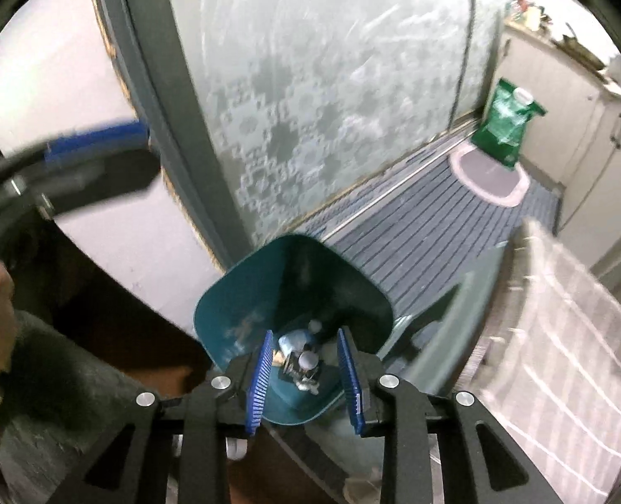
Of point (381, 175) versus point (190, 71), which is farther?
point (381, 175)

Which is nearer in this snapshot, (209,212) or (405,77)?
(209,212)

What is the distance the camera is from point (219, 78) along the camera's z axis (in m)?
0.25

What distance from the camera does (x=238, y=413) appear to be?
0.222ft

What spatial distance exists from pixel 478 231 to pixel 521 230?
27.36 inches

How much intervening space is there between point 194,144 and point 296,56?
0.20 metres

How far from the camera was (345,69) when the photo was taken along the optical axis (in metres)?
0.37

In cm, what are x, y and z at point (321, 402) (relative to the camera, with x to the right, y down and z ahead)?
(2.5, 31.6, 47.5)

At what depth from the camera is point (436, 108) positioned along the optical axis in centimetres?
67.0

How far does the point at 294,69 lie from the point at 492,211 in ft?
2.80

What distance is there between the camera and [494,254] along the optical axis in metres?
0.20

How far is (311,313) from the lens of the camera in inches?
22.72

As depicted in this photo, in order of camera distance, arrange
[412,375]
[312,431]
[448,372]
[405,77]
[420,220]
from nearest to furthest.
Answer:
[448,372], [412,375], [312,431], [405,77], [420,220]

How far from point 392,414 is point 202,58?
35.6cm

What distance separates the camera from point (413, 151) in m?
0.75

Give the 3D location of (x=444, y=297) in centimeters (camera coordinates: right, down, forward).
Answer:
(17.6, 5.6, 29.8)

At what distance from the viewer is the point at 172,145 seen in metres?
0.26

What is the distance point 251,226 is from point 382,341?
316mm

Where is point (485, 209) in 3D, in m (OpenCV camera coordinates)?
(0.653, -0.170, 0.783)

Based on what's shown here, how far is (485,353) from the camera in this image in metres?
0.11

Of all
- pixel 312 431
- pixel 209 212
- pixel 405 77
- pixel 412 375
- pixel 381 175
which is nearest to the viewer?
pixel 412 375

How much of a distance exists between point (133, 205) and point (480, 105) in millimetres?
1597

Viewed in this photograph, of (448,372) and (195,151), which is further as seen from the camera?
(195,151)
